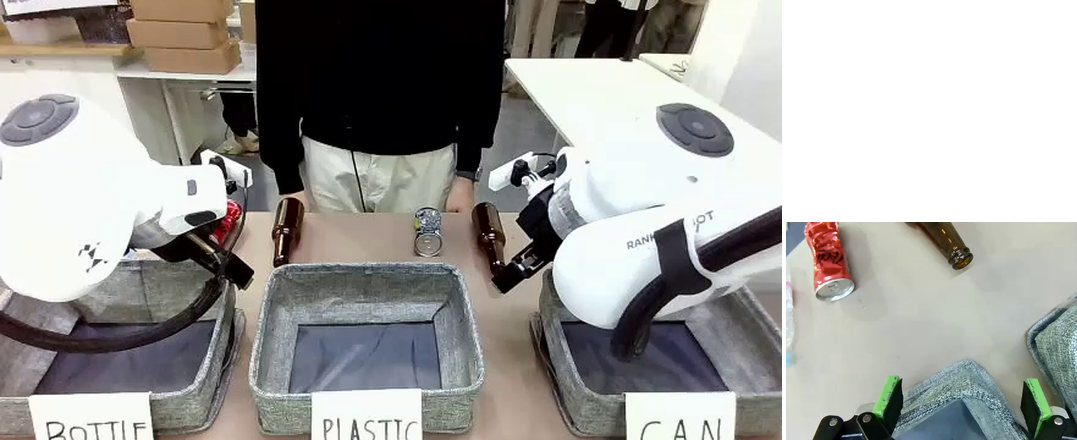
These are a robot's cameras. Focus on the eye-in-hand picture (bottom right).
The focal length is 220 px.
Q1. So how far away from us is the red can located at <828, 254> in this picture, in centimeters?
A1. 24.1 cm

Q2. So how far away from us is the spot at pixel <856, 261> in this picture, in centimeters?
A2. 28.2 cm

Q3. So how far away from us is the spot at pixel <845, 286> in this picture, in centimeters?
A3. 26.8 cm

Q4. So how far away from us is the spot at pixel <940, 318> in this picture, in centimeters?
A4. 25.1 cm

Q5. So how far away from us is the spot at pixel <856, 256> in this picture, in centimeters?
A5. 28.3 cm

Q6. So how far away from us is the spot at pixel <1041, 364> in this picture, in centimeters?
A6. 21.5 cm

